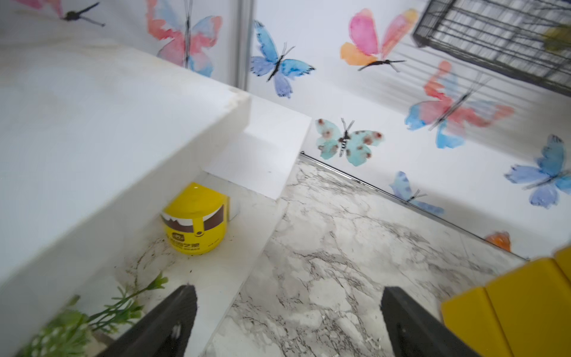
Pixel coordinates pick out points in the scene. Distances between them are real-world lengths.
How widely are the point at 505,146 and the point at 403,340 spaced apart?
459 mm

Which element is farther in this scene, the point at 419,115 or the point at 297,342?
the point at 419,115

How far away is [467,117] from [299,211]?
0.338 meters

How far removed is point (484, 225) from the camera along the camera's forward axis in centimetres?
43.9

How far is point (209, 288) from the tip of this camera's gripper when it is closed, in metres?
0.179

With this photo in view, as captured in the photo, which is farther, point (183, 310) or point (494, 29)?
point (494, 29)

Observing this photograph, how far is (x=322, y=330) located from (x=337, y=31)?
43.0 cm

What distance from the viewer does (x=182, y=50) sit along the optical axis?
0.324 m

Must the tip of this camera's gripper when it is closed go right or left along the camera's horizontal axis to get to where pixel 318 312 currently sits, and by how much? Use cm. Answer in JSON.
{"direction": "right", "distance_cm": 3.8}

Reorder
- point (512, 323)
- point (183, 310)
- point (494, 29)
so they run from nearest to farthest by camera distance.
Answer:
point (183, 310) < point (512, 323) < point (494, 29)

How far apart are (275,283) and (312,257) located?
0.225 ft

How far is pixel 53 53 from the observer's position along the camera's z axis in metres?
0.088

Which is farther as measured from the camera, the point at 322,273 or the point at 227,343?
the point at 322,273

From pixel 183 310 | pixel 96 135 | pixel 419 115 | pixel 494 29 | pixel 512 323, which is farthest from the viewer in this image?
pixel 419 115

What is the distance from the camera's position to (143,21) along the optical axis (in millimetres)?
259

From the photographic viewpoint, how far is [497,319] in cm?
20.6

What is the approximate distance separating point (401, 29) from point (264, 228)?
14.43 inches

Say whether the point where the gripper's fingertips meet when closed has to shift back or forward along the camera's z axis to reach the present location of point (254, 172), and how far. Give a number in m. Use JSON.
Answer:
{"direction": "forward", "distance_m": 0.074}

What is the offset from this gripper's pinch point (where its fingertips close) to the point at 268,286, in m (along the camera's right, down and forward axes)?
(-0.026, 0.077, 0.167)

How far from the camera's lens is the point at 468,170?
398 millimetres

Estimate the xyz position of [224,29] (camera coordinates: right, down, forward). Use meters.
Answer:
(-0.119, -0.270, 0.376)

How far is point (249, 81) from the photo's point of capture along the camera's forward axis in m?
0.448

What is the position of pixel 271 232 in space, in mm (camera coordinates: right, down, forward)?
(-25, 72, 305)

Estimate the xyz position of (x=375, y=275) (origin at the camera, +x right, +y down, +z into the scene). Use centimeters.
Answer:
(13.4, 13.4, 30.9)

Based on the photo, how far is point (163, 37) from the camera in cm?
28.9

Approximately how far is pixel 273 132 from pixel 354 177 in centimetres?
33.1

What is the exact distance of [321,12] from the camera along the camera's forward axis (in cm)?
34.0
